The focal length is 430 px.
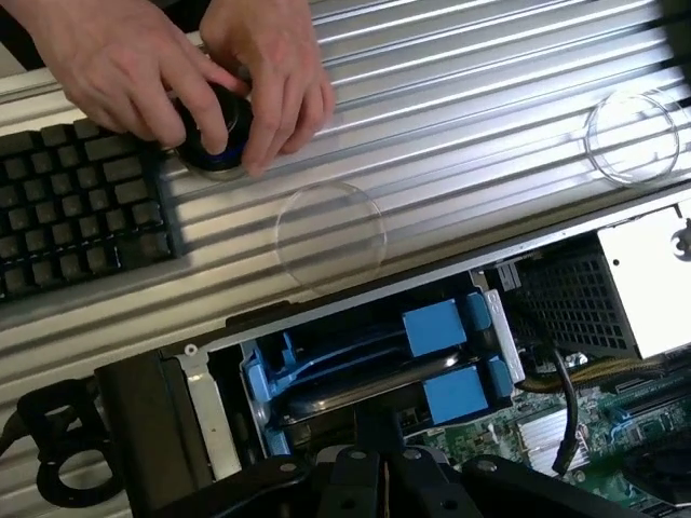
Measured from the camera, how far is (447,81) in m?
0.384

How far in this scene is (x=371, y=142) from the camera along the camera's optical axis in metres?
0.372

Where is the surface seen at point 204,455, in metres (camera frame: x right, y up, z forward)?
(-0.057, -0.078, 0.170)

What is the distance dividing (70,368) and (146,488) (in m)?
0.212

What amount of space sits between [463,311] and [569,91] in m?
0.307

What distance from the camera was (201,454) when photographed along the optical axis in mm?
170

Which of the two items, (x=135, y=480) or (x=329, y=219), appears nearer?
(x=135, y=480)

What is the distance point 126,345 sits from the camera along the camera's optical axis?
33.7 centimetres

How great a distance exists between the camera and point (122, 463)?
0.170 m

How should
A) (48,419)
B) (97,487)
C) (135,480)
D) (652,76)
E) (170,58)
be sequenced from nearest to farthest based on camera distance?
1. (135,480)
2. (170,58)
3. (48,419)
4. (97,487)
5. (652,76)

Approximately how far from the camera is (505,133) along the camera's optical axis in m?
0.382

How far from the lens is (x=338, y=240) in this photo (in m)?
0.361

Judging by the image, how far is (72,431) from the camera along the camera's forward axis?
300mm

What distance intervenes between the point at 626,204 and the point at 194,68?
26.5cm

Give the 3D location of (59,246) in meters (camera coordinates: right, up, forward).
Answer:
(-0.210, 0.013, 0.310)

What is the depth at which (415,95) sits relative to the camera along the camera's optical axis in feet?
1.246

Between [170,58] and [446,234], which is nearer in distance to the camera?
[170,58]

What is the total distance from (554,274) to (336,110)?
9.11 inches

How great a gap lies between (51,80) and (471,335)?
0.389m

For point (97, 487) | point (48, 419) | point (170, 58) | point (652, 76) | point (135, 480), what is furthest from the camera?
point (652, 76)

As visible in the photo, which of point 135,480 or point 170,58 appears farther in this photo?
point 170,58

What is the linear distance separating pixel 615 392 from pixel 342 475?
32.6 centimetres

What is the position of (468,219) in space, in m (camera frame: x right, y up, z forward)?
(0.108, 0.039, 0.372)
